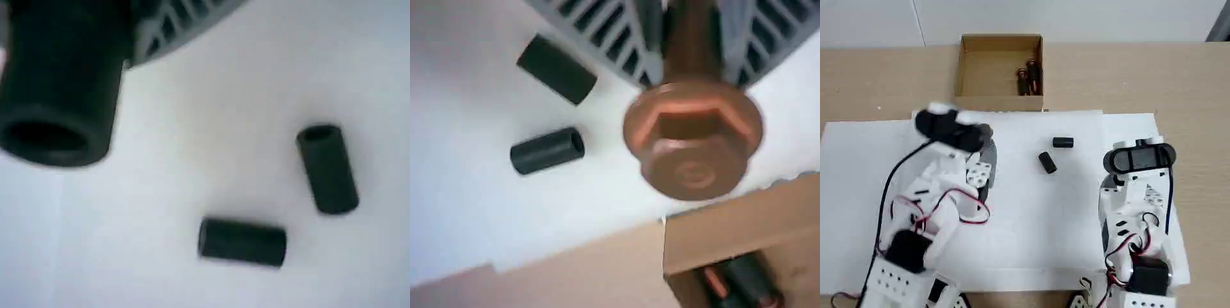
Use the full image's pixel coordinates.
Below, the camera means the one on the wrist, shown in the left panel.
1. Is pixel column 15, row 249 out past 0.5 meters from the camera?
no
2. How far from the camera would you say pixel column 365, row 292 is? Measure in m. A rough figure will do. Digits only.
0.22
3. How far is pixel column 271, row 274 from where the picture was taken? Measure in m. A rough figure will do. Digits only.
0.22
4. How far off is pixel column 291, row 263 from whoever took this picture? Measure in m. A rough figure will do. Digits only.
0.23
